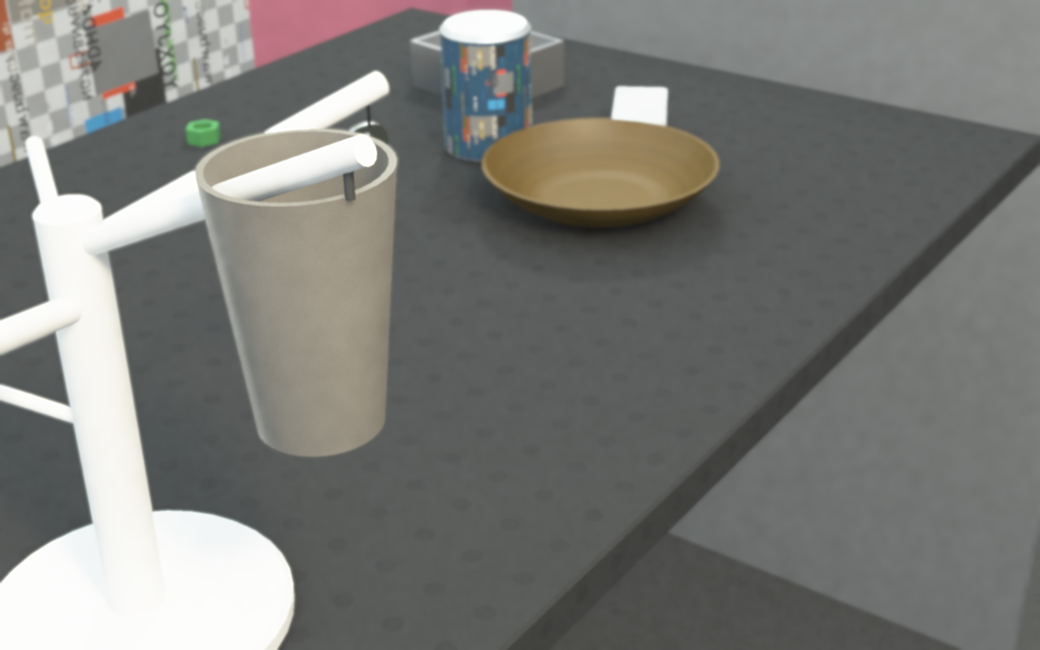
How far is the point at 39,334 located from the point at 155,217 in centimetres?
6.9

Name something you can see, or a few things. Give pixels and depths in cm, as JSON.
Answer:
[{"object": "can", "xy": [484, 80], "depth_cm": 116.6}, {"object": "bowl", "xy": [600, 170], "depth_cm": 117.6}]

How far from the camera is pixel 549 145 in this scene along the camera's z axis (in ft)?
3.875

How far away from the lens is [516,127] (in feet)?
3.918

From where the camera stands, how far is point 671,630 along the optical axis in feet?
5.942

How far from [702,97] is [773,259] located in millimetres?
336

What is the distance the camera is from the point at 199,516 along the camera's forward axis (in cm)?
75.8

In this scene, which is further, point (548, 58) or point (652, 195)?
point (548, 58)

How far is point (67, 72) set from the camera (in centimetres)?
157.7

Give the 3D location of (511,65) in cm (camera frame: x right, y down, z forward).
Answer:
(-0.7, -20.9, 116.6)

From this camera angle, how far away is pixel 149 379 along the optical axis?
0.908 meters

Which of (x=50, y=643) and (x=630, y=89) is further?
(x=630, y=89)

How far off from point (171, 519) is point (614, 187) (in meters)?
0.515

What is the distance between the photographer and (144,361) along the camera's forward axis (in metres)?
0.927

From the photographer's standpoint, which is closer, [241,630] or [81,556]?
[241,630]

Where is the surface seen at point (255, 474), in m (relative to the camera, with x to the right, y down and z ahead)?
(-0.149, 0.084, 0.815)

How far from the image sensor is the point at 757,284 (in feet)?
3.306

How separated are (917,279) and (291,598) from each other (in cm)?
56.2
